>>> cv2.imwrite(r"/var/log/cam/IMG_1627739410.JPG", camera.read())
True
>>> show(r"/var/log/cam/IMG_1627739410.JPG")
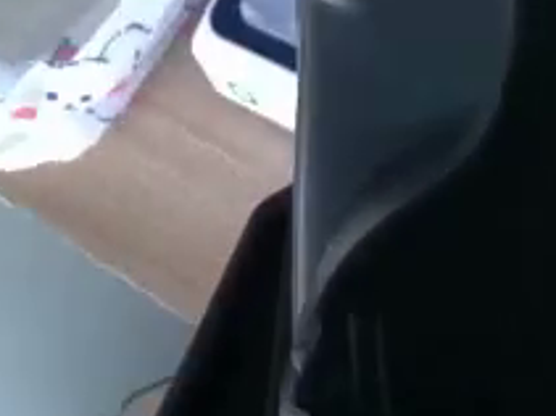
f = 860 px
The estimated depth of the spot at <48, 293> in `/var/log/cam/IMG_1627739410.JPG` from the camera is 1352 millimeters.
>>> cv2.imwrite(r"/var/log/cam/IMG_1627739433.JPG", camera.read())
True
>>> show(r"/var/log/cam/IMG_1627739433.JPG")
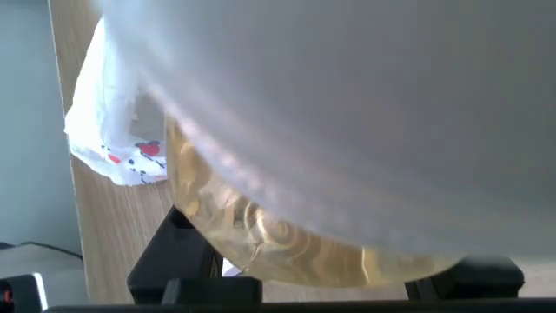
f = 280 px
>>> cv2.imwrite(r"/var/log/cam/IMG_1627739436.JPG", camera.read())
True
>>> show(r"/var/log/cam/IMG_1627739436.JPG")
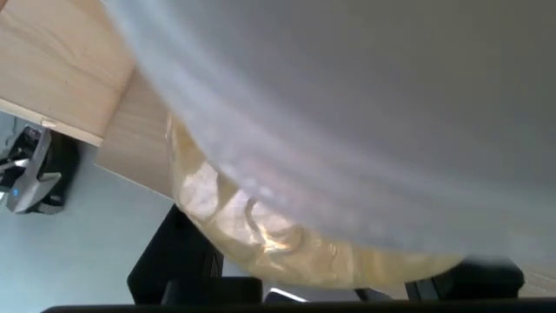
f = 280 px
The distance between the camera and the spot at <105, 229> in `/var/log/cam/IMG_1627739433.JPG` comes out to 314 millimeters.
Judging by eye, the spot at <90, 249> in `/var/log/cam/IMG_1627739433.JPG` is 298 millimeters from the camera.
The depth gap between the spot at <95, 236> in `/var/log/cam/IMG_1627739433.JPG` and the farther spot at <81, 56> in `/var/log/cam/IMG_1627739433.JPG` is 158 millimeters.
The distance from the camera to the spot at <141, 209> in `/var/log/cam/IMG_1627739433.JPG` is 337 millimeters.
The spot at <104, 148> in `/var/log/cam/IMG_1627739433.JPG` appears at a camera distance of 282 millimeters.
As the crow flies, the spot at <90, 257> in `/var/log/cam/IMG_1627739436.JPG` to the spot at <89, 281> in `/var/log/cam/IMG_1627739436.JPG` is 125 millimeters.
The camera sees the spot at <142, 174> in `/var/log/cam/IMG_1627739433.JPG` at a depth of 297 millimeters.
